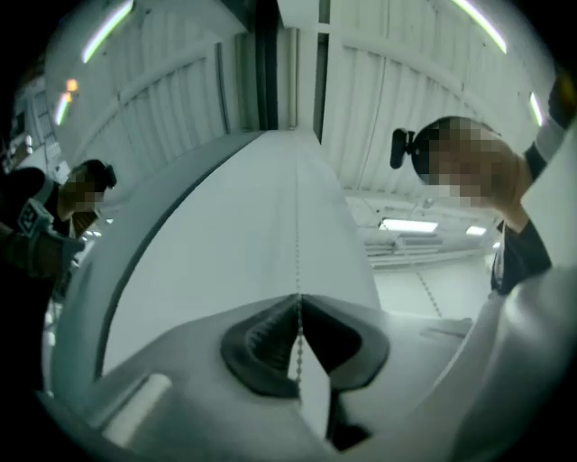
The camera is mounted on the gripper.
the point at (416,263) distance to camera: 217.4 centimetres
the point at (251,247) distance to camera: 15.8 centimetres
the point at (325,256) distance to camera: 15.2 centimetres
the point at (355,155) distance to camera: 130.3 centimetres
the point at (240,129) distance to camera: 85.6 centimetres
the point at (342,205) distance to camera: 21.9 centimetres
